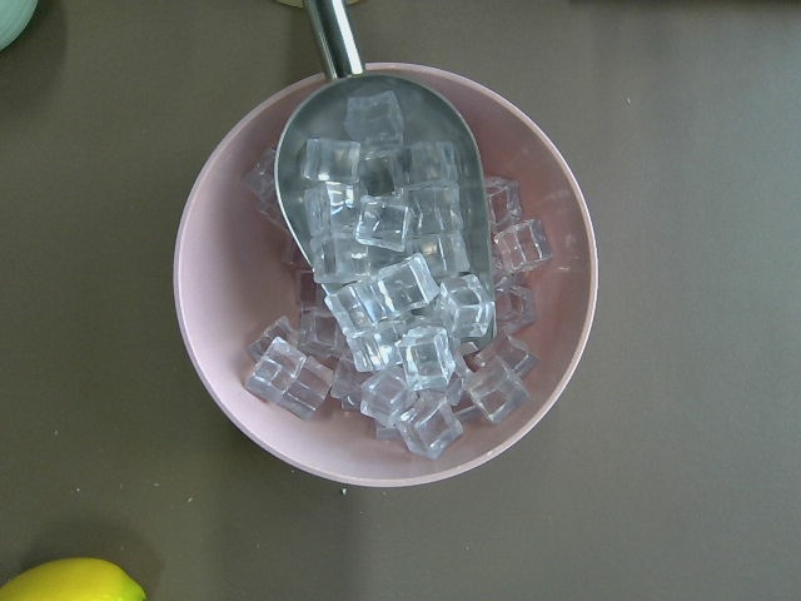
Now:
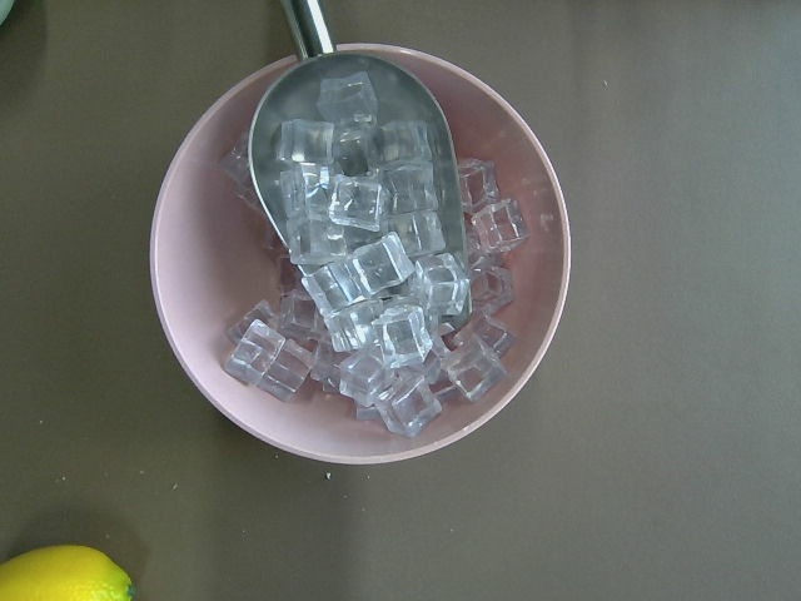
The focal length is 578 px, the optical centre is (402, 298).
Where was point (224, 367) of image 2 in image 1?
[245, 384]
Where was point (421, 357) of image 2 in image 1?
[444, 379]
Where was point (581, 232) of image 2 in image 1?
[602, 251]
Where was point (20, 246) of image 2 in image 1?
[39, 255]
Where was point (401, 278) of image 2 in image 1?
[426, 300]
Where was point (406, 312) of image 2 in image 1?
[430, 334]
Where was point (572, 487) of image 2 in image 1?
[590, 508]
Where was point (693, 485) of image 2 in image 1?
[713, 508]
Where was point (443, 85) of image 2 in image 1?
[470, 105]
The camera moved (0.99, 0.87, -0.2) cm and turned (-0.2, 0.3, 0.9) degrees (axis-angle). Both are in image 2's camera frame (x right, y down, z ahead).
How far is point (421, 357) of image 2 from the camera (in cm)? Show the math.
Match in image 1: (444, 379)
Lens distortion: small
Corrected for the turn = (444, 379) rotated by (0.2, -0.3, -0.9) degrees = (442, 376)
Shift in x = 442 − 421 = 21 px
Pixels from centre = 442 − 402 = 40 px
Depth = (focal length × move right − pixels from centre × move ahead) ÷ shift = (578 × 0.99 − 40 × (-0.2)) ÷ 21 = (572.22 − (-8)) ÷ 21 = 580.22 ÷ 21 = 27.6 cm
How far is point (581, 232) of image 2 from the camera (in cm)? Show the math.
Match in image 1: (602, 251)
Lens distortion: small
Corrected for the turn = (602, 251) rotated by (0.2, -0.3, -0.9) degrees = (598, 246)
Shift in x = 598 − 581 = 17 px
Pixels from centre = 598 − 402 = 196 px
Depth = (focal length × move right − pixels from centre × move ahead) ÷ shift = (578 × 0.99 − 196 × (-0.2)) ÷ 17 = (572.22 − (-39.2)) ÷ 17 = 611.42 ÷ 17 = 36.0 cm
